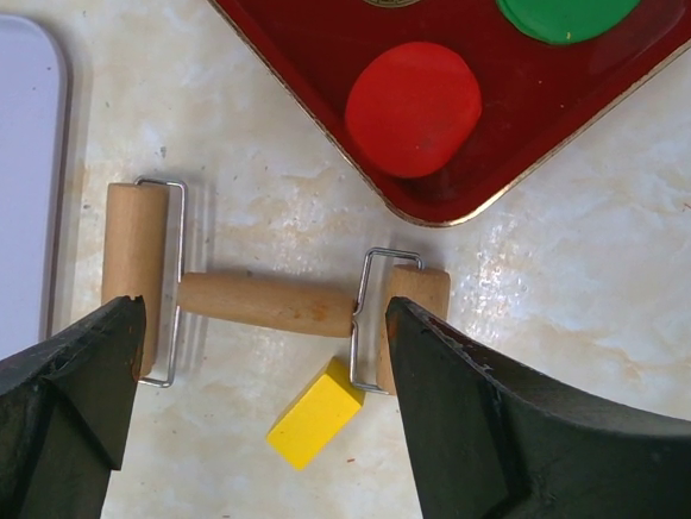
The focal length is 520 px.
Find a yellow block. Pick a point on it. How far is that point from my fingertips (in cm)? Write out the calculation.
Where the fingertips would meet: pixel (262, 308), depth ≈ 14.9 cm
Yellow block: pixel (326, 405), depth ≈ 25.3 cm
Forward = object depth - fingertip depth = 25.3 - 14.9 = 10.4 cm
Right of the fingertips ≈ 2.9 cm
Down from the fingertips ≈ 6.2 cm
Straight-line distance = sqrt(forward^2 + right^2 + down^2) = sqrt(10.4^2 + 2.9^2 + 6.2^2) = 12.5 cm
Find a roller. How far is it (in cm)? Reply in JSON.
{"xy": [418, 283], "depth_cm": 23.8}
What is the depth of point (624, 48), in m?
0.23
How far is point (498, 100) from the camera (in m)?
0.24
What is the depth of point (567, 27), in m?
0.22
